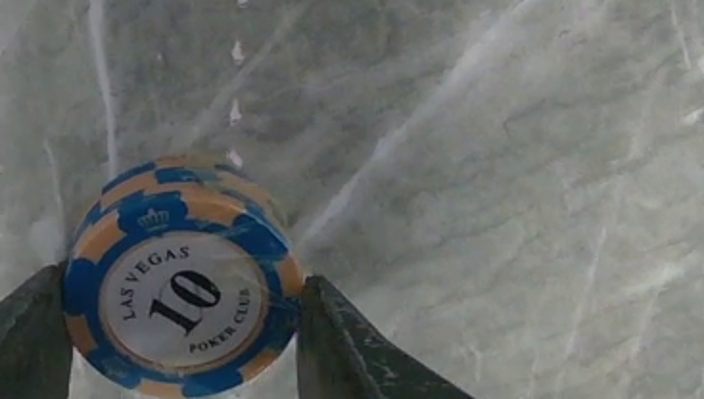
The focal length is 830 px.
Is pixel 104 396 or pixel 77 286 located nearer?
pixel 77 286

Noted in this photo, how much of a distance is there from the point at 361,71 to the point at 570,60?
0.121 feet

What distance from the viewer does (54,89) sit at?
130mm

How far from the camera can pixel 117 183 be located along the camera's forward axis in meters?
0.137

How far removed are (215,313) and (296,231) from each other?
2.5 cm

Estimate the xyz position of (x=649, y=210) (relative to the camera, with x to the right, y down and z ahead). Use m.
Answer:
(0.056, 0.002, 0.169)

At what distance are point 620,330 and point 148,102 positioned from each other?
0.109 m

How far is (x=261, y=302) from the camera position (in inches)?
5.41

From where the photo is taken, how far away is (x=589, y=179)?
0.532 ft

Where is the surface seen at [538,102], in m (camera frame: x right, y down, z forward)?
(0.032, -0.017, 0.152)

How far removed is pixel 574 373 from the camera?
0.184 m

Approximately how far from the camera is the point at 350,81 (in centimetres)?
14.2

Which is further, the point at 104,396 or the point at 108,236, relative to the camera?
the point at 104,396

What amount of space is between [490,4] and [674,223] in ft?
0.202

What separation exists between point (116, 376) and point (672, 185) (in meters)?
0.109

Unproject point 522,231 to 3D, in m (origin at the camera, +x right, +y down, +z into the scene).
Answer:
(0.031, 0.006, 0.164)

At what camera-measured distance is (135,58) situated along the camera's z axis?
13.1 cm

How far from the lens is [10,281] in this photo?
144mm

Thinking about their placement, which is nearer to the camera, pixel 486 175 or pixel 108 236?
pixel 108 236

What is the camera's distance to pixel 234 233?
0.131m

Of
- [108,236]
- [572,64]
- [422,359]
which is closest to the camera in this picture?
[108,236]

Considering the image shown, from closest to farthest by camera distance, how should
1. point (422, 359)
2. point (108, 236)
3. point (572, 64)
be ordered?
1. point (108, 236)
2. point (572, 64)
3. point (422, 359)

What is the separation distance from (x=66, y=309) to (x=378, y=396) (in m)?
0.062
